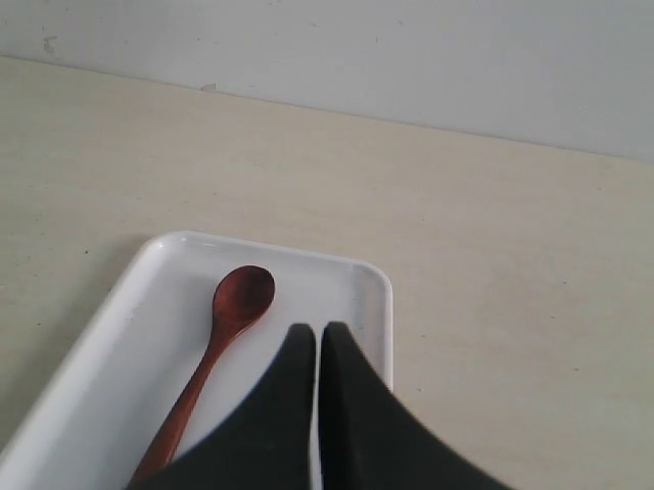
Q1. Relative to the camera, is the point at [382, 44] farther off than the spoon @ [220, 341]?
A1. yep

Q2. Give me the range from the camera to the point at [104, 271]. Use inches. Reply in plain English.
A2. The point at [104, 271] has a depth from the camera of 14.8 inches.

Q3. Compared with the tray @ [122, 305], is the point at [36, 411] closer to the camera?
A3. yep

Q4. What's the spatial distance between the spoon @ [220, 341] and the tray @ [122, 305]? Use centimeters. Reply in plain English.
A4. Taking depth into account, the spoon @ [220, 341] and the tray @ [122, 305] are 7.6 centimeters apart.

